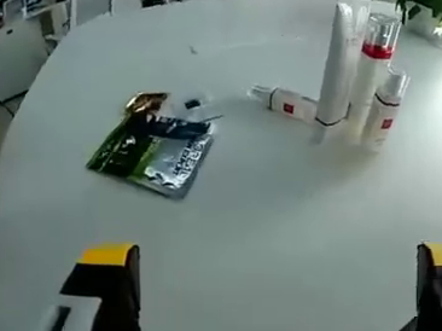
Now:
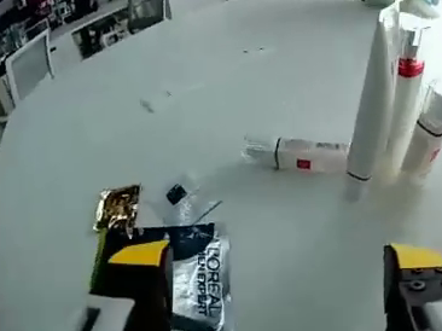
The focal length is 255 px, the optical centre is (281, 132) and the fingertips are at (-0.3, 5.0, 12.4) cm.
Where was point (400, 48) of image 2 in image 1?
[366, 33]
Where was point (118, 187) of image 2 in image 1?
[151, 92]
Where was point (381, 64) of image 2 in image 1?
[340, 32]
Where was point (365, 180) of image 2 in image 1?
[327, 126]
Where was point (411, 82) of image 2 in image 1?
[376, 63]
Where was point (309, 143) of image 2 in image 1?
[296, 95]
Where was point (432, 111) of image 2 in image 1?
[386, 86]
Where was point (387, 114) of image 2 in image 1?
[344, 76]
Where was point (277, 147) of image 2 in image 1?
[273, 93]
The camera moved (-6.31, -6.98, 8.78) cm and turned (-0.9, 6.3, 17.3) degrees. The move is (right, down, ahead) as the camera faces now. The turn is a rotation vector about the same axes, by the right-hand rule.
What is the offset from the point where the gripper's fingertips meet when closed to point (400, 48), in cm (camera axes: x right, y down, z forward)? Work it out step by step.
Same point in image 1: (366, 33)
Lens distortion: noticeable, but triangulation still works here
Without the rotation = (366, 33) rotated by (0.9, -6.3, -17.3) degrees = (304, 14)
Shift in x = 304 - 400 = -96 px
Pixels from centre = 304 - 281 = 23 px
Depth = (focal length × move right - pixels from centre × move ahead) / shift = (255 × (-6.31) - 23 × 8.78) / (-96) = (-1609.05 - 201.94) / (-96) = -1810.99 / (-96) = 18.9 cm
Right of the camera ≈ 10.0 cm
Down from the camera ≈ -7.0 cm
From the fingertips = (right, down, depth) - fingertips = (10.0, -7.0, 18.9) - (-0.3, 5.0, 12.4) = (10.3, -12.0, 6.5) cm
Would the fingertips close on that exact spot? no
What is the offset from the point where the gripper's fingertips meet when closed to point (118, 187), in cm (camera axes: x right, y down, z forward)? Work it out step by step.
Same point in image 1: (151, 92)
Lens distortion: too large to triangulate
Estimated depth ≈ 27.4 cm
Right of the camera ≈ -20.8 cm
Down from the camera ≈ 7.0 cm
From the fingertips = (right, down, depth) - fingertips = (-20.8, 7.0, 27.4) - (-0.3, 5.0, 12.4) = (-20.5, 2.0, 15.0) cm
Would the fingertips close on that exact spot? no
